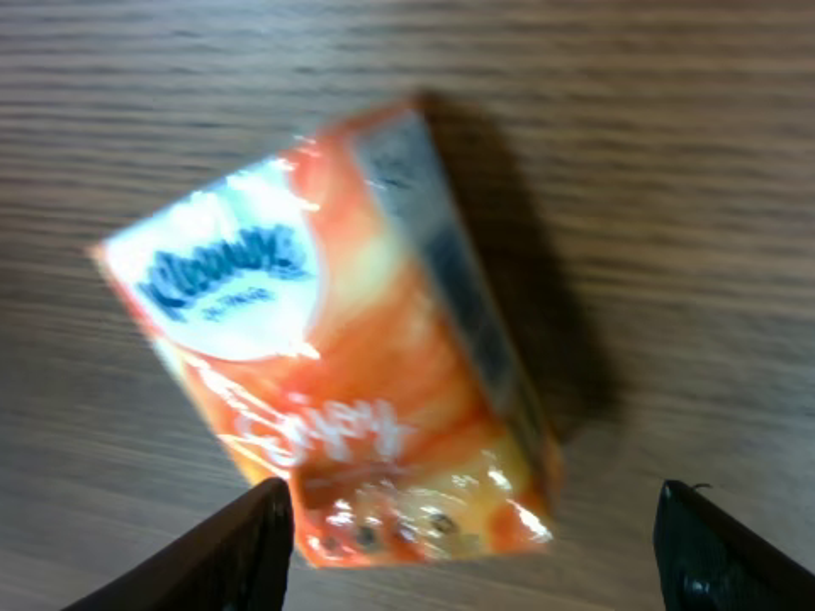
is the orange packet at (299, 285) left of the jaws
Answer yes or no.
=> Yes
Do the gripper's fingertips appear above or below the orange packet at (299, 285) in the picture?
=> Below
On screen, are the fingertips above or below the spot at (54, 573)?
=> Above
